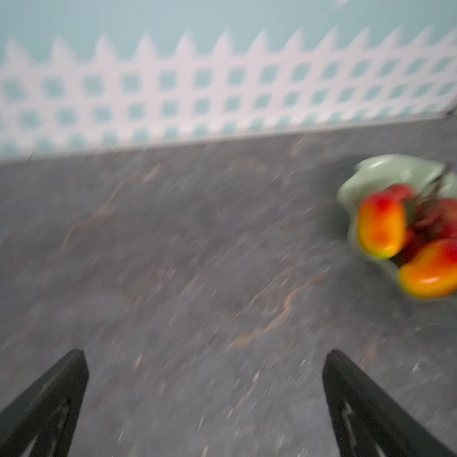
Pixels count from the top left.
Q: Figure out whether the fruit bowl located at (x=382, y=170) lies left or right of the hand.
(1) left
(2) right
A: (2)
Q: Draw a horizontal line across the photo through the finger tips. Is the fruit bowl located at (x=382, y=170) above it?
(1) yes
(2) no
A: (1)
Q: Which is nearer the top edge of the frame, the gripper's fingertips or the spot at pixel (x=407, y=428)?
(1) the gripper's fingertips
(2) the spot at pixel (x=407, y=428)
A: (1)
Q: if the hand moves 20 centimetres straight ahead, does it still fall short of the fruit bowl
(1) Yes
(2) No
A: (1)
